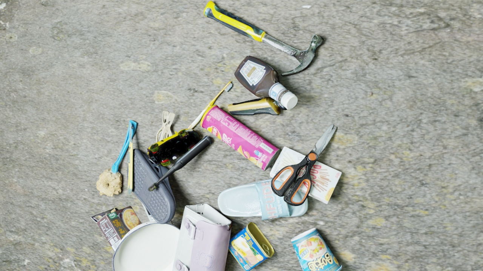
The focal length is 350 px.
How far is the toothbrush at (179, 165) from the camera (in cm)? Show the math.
Edge pixels: (148, 189), (211, 137)
Real size across the line of sight ≈ 21.8 cm
Size in pixels = √((211 − 148)² + (189 − 137)²) = 82 px
Distance from the camera = focal length × real size ÷ size in pixels = 350 × 21.8 ÷ 82 = 93.0 cm
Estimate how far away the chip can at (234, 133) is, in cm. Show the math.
Edge pixels: (204, 112), (272, 160)
Real size across the line of sight ≈ 21.6 cm
Size in pixels = √((272 − 204)² + (160 − 112)²) = 83 px
Distance from the camera = focal length × real size ÷ size in pixels = 350 × 21.6 ÷ 83 = 91.1 cm
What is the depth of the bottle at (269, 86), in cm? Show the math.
Edge pixels: (240, 63), (296, 105)
Real size across the line of sight ≈ 17.0 cm
Size in pixels = √((296 − 240)² + (105 − 63)²) = 70 px
Distance from the camera = focal length × real size ÷ size in pixels = 350 × 17.0 ÷ 70 = 85.0 cm
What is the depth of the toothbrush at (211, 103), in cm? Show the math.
Edge pixels: (232, 82), (187, 129)
Real size across the line of sight ≈ 17.9 cm
Size in pixels = √((232 − 187)² + (129 − 82)²) = 65 px
Distance from the camera = focal length × real size ÷ size in pixels = 350 × 17.9 ÷ 65 = 96.4 cm
